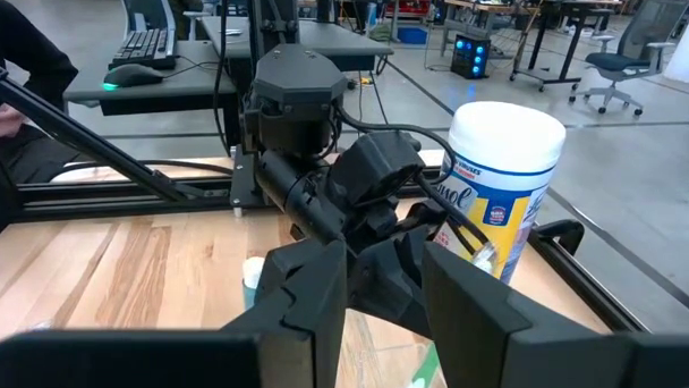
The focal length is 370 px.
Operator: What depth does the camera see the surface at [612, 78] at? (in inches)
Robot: 142.7
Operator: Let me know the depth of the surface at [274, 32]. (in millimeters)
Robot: 342
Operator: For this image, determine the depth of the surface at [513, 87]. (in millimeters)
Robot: 4468
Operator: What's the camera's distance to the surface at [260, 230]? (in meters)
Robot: 0.527
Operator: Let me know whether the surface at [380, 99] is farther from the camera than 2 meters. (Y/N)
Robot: Y
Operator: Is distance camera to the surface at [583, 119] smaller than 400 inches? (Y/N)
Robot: Y
